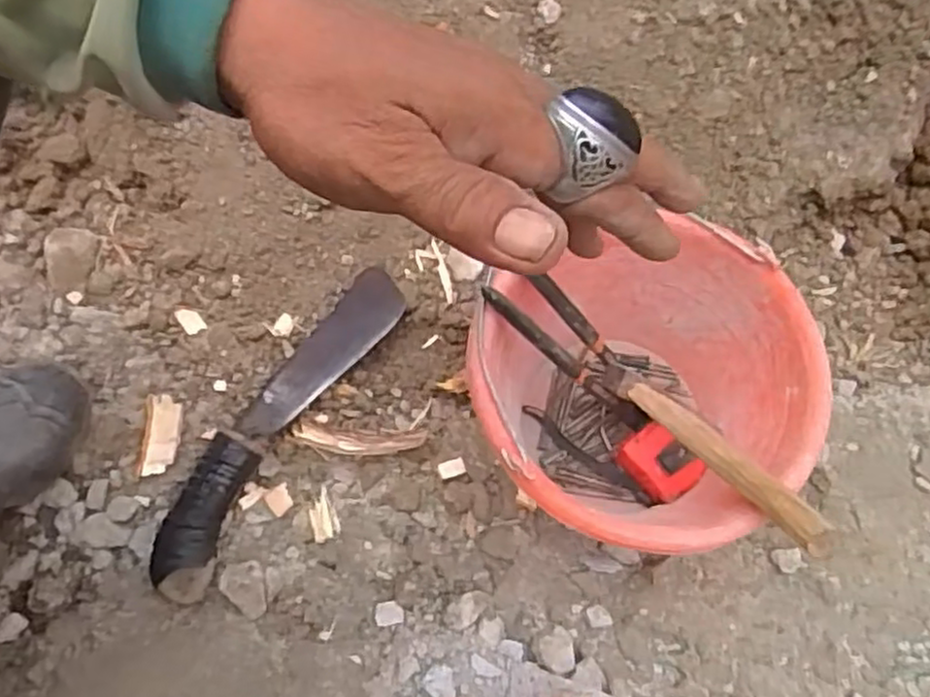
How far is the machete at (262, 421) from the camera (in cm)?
61.8
